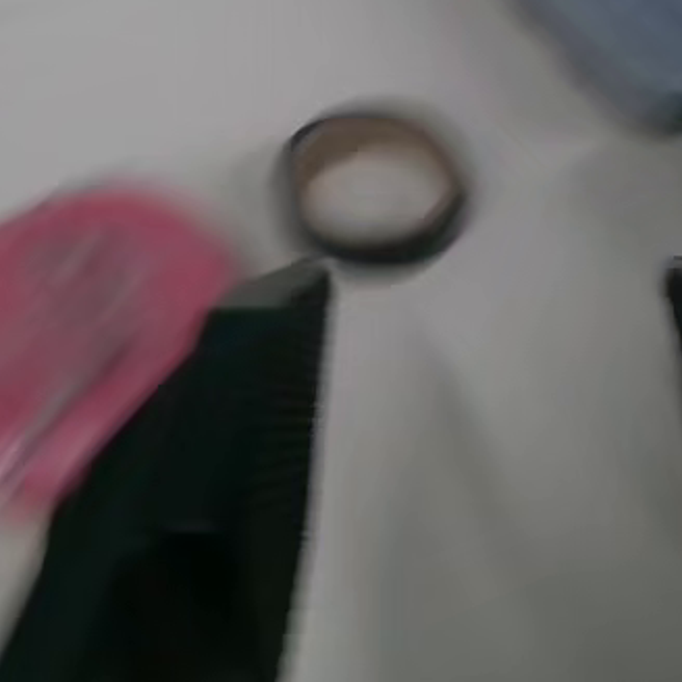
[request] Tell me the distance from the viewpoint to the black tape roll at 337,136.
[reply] 0.202 m
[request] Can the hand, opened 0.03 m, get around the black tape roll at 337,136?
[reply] no
